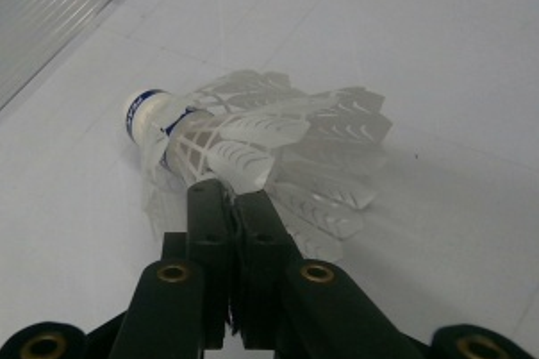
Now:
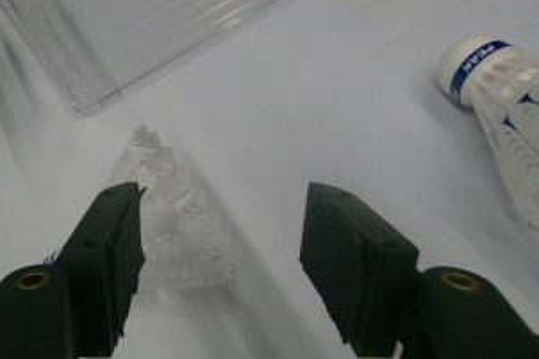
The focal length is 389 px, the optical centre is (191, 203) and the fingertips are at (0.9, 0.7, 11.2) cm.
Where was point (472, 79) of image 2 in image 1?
[137, 131]
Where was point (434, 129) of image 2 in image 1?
[139, 185]
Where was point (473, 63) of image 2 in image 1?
[131, 117]
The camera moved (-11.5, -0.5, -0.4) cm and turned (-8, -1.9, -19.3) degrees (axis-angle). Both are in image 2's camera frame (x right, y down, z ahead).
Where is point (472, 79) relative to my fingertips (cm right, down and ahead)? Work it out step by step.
Same point in image 1: (137, 131)
Lens distortion: small
Without the rotation = (137, 131) rotated by (8, 1.9, 19.3) degrees = (185, 62)
Shift in x = 185 − 472 = -287 px
Pixels from centre = 185 − 191 = -6 px
Depth = (focal length × move right − pixels from centre × move ahead) ÷ shift = (389 × (-11.5) − (-6) × (-0.4)) ÷ (-287) = (-4473.5 − 2.4) ÷ (-287) = -4475.9 ÷ (-287) = 15.6 cm
Right of the camera = (x − centre x) × depth ÷ focal length = (472 − 191) × 15.6 ÷ 389 = 11.3 cm
Down from the camera = (y − centre y) × depth ÷ focal length = (79 − 203) × 15.6 ÷ 389 = -5.0 cm
Offset = (right, down, depth) − fingertips = (11.3, -5.0, 15.6) − (0.9, 0.7, 11.2) = (10.4, -5.7, 4.4) cm
Is that point where the fingertips would close? no
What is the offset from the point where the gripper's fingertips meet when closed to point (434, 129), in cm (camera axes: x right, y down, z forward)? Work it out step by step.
Same point in image 1: (139, 185)
Lens distortion: small
Without the rotation = (139, 185) rotated by (8, 1.9, 19.3) degrees = (169, 117)
Shift in x = 169 − 434 = -265 px
Pixels from centre = 169 − 191 = -22 px
Depth = (focal length × move right − pixels from centre × move ahead) ÷ shift = (389 × (-11.5) − (-22) × (-0.4)) ÷ (-265) = (-4473.5 − 8.8) ÷ (-265) = -4482.3 ÷ (-265) = 16.9 cm
Right of the camera = (x − centre x) × depth ÷ focal length = (434 − 191) × 16.9 ÷ 389 = 10.6 cm
Down from the camera = (y − centre y) × depth ÷ focal length = (129 − 203) × 16.9 ÷ 389 = -3.2 cm
Offset = (right, down, depth) − fingertips = (10.6, -3.2, 16.9) − (0.9, 0.7, 11.2) = (9.7, -3.9, 5.7) cm
Is that point where the fingertips would close? no
